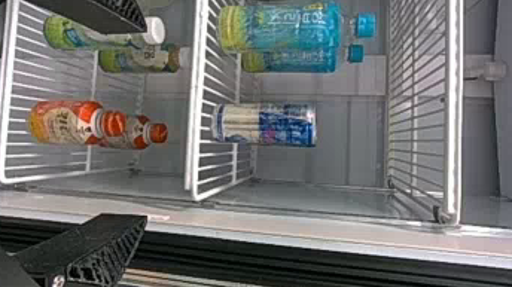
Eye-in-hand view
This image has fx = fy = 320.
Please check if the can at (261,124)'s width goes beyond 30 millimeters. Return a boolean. true
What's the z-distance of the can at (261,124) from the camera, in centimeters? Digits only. 41.1
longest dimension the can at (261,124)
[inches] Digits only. 5.2
